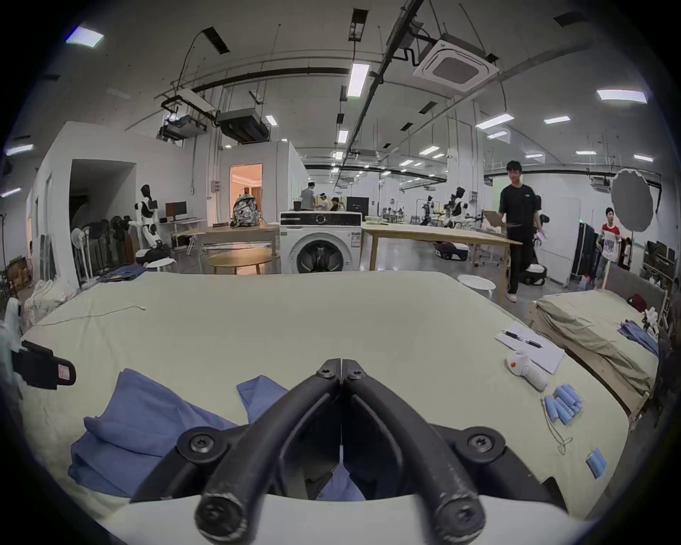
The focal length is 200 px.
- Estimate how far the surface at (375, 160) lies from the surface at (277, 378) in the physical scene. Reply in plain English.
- About 8.96 metres.
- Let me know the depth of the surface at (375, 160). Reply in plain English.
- Approximately 7.65 metres.
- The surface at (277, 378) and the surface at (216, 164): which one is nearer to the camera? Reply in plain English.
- It looks like the surface at (277, 378) is nearer.
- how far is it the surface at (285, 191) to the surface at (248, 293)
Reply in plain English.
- It comes to 5.93 metres.
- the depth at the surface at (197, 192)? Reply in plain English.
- Estimated at 4.74 metres.
